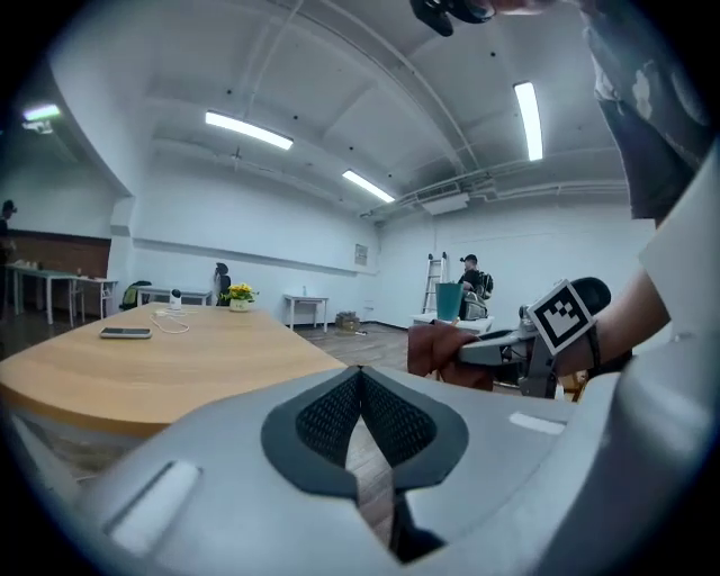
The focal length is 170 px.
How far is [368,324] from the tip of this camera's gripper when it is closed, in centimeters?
477.8

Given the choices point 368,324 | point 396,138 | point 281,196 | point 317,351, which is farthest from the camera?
point 368,324

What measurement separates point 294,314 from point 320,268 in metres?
1.196

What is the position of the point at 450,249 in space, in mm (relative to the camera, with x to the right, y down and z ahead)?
(2006, -789, 3416)

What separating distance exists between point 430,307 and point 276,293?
331.0 centimetres

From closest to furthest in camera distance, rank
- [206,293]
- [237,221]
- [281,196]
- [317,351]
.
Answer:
1. [317,351]
2. [206,293]
3. [237,221]
4. [281,196]

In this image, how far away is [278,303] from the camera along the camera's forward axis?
3252mm

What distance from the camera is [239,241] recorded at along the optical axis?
262.9 cm

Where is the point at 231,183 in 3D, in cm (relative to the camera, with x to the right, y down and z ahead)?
(-232.8, -184.8, 238.5)

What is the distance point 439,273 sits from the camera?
11.624 feet

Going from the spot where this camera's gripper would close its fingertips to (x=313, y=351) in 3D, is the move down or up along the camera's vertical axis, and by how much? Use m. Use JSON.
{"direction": "down", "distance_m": 0.143}

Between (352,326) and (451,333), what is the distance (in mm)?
3951

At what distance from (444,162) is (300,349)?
12.154ft

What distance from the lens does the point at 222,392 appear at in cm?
20.8

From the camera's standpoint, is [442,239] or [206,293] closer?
[206,293]

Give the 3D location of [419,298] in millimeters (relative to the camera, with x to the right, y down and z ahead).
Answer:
(1430, 325, 3902)

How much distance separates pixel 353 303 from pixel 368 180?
9.851 feet

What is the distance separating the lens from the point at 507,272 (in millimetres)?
2530

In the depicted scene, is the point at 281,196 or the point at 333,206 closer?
the point at 281,196

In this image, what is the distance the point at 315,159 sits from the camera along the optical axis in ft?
8.601

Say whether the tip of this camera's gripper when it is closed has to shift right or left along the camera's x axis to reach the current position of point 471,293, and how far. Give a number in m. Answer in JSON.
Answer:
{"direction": "right", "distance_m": 0.930}

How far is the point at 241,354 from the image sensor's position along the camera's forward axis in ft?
1.200

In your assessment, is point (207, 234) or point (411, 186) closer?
point (207, 234)

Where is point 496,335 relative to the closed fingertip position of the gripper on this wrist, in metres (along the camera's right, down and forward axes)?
(0.219, 0.031, 0.119)

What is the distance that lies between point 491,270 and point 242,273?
468.2cm

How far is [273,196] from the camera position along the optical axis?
295.9 centimetres

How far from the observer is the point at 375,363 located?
2.088 m
